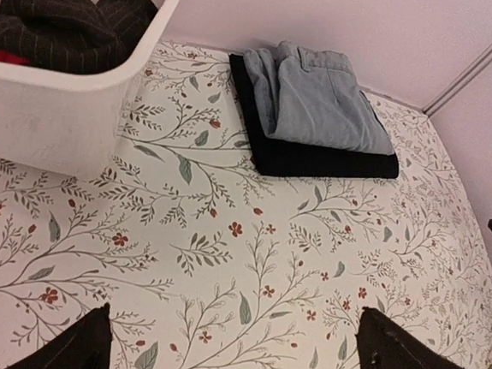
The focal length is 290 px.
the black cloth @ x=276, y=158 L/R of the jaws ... right
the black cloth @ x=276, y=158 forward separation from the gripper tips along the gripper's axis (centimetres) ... 30
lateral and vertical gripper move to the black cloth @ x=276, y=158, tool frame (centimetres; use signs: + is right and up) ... [6, -5]
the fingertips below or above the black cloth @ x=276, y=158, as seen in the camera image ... below
